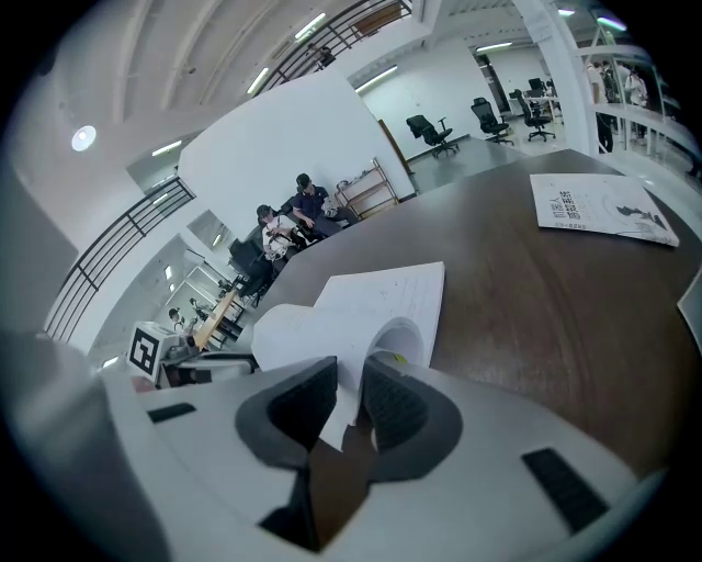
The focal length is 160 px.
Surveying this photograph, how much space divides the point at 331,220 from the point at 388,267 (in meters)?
1.989

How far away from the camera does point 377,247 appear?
1.315 feet

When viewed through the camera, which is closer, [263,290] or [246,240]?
[246,240]

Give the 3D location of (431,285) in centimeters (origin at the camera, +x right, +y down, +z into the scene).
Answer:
(12.2, 1.2, 23.2)

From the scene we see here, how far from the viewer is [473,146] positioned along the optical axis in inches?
103.22

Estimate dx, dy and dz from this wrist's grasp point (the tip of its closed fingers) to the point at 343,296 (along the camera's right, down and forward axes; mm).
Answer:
(-6, -13, 237)

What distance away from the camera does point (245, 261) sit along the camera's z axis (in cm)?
266.7

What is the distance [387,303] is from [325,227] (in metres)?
2.001

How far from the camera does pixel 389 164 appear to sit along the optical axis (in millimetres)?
1962

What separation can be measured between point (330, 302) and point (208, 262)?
403.1 centimetres

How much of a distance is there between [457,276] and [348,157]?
2457 millimetres

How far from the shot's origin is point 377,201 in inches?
92.18

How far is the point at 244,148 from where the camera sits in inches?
83.08

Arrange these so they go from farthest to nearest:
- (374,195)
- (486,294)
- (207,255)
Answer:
(207,255) > (374,195) > (486,294)

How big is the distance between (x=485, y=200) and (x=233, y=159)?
12.245 ft

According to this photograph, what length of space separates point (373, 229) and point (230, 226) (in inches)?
173.09

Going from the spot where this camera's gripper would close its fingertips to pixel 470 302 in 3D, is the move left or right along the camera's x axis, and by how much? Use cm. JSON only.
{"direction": "right", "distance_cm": 16.0}

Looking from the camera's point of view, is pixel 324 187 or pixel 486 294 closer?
pixel 486 294

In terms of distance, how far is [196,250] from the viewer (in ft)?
9.505

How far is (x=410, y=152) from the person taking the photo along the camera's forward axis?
3.762m

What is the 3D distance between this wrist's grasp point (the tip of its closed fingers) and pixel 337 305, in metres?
0.233

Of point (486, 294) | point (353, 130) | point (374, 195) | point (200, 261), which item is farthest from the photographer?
point (200, 261)

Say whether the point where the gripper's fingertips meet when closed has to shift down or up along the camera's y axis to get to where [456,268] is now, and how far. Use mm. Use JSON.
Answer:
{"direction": "up", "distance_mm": 68}

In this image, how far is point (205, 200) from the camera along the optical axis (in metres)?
3.050

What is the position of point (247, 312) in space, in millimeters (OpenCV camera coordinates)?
(-2300, 772, 3338)

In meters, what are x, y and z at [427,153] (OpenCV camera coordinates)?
(2.117, -3.422, 3.672)

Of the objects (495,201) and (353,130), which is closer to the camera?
(495,201)
